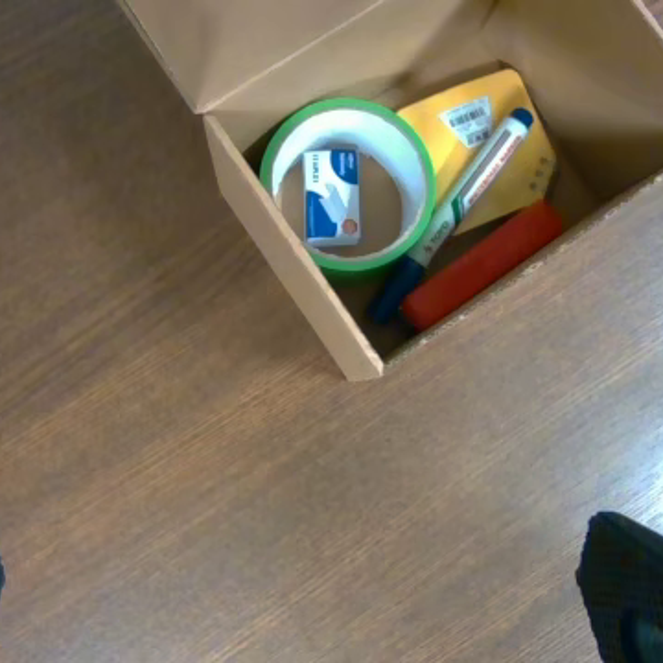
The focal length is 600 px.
(1) The gripper should point straight at the marker at [487, 166]. How far must it move in each in-plane direction, in centimeters? Return JSON. Use signs: + is right and up.
Solution: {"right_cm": 10.6, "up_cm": 0.8}
(2) tool tip to the green tape roll, in tool frame
[centimeters] Return JSON. Count right and up and forward as positive.
Solution: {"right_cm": 2.6, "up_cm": 3.4, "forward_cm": 26.0}
(3) How far into the scene is the marker at [487, 166], counting from the camera, in centimeters? Return JSON.
Solution: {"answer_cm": 33.4}
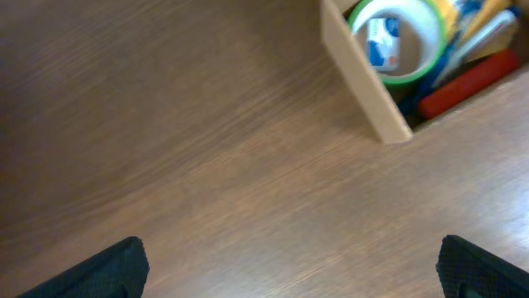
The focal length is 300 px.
(4) The gripper should point straight at the green tape roll. How far must it move in each in-plane direction, in centimeters? Return JSON. Positive means right and up.
Solution: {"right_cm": 10.1, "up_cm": 6.9}
(5) How far into the scene is the green tape roll, counting from the camera, in centimeters? Return JSON.
Solution: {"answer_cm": 28.6}
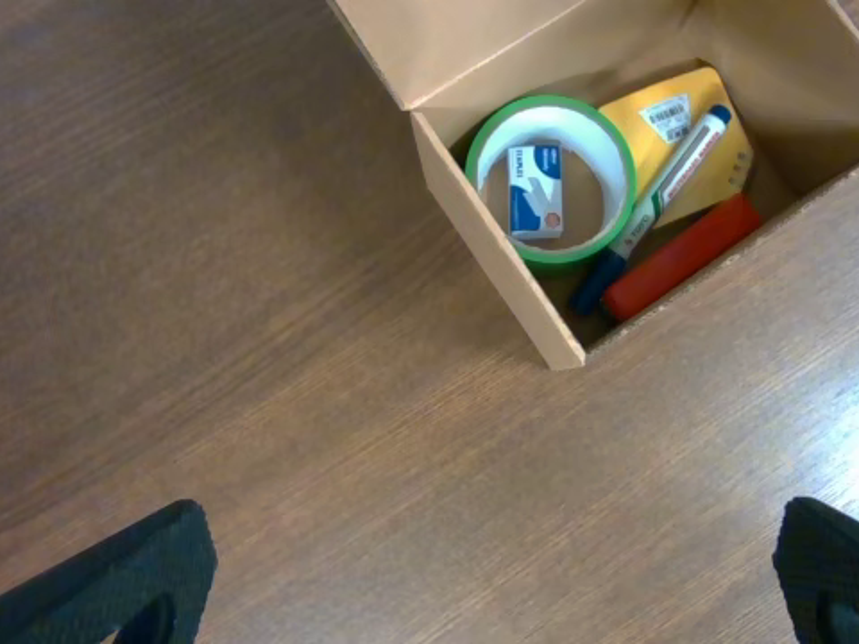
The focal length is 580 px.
(6) The gripper should point straight at the marker at [693, 149]. How far must it move in each in-plane direction, in centimeters? Return JSON. Positive means right and up.
Solution: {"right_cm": 11.1, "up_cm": 1.5}
(7) How far into the scene is the marker at [693, 149], counting from the camera, in centimeters? Return JSON.
Solution: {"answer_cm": 33.5}
